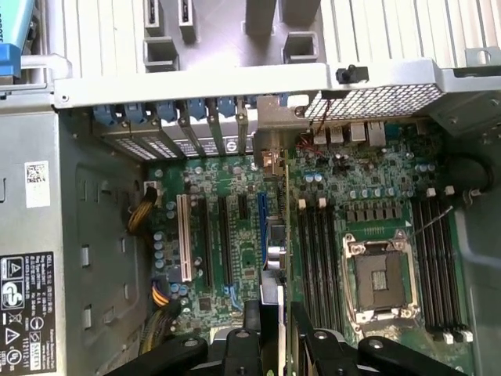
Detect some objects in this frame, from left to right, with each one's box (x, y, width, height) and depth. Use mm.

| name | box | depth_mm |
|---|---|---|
| blue plastic object | [93, 105, 25, 20] | 202 |
| blue plastic object | [124, 103, 23, 21] | 204 |
| green motherboard | [150, 157, 126, 182] | 312 |
| blue plastic object | [156, 101, 22, 21] | 205 |
| blue plastic object | [188, 99, 19, 22] | 206 |
| blue plastic object | [218, 97, 18, 21] | 206 |
| blue plastic object | [229, 285, 14, 27] | 311 |
| blue plastic object | [258, 192, 11, 73] | 316 |

